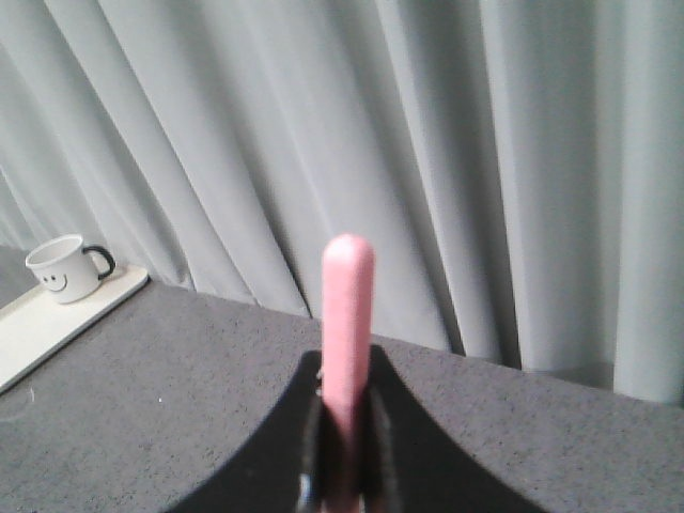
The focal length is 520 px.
1. For this image, determine the depth of point x=635, y=478.
[A] 21.7 cm
[B] 81.3 cm
[C] 11.2 cm
[D] 42.0 cm
D
2. Camera-to-point x=527, y=126 range?
[A] 23.3 cm
[B] 7.4 cm
[C] 41.4 cm
[D] 13.2 cm
C
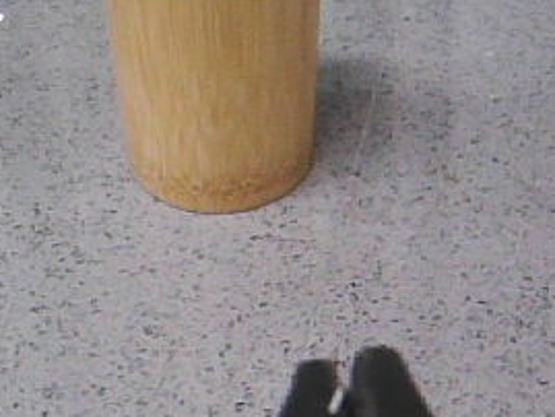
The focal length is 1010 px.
3. For this image, determine the depth of point x=275, y=141.
[A] 24.4 cm
[B] 39.2 cm
B
4. Camera-to-point x=320, y=155 range?
[A] 27.0 cm
[B] 70.9 cm
[C] 43.7 cm
C
